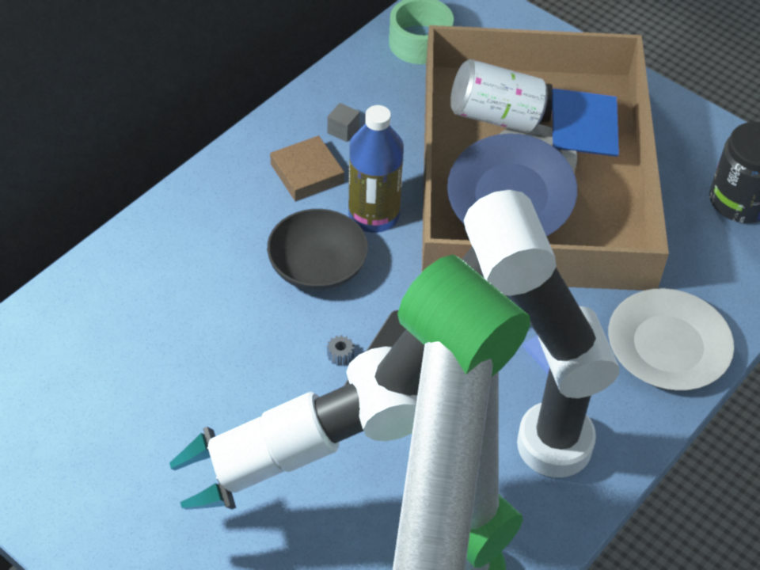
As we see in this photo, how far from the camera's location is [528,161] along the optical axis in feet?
5.861

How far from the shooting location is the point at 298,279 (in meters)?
1.728

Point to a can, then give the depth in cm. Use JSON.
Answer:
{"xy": [499, 96], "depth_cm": 176.6}

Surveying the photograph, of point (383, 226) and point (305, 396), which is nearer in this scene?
point (305, 396)

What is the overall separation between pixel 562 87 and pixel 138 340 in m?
0.721

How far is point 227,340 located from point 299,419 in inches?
12.12

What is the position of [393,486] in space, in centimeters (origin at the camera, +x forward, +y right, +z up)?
(155.4, 1.5, -22.9)

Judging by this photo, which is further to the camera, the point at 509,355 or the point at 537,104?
the point at 537,104

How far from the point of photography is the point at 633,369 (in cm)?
164.7

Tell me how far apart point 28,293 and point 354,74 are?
1.879ft

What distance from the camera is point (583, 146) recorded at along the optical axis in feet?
5.973

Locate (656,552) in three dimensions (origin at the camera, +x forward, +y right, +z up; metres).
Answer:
(2.301, 0.465, -0.450)

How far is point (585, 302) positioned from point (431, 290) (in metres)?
0.728

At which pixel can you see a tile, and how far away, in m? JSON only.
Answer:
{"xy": [585, 122], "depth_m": 1.835}

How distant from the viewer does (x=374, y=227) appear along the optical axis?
1779mm

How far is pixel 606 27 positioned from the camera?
312.0 cm

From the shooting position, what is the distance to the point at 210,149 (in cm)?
187.0

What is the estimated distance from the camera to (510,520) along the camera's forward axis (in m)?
1.341

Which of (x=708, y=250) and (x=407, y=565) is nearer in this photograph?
(x=407, y=565)
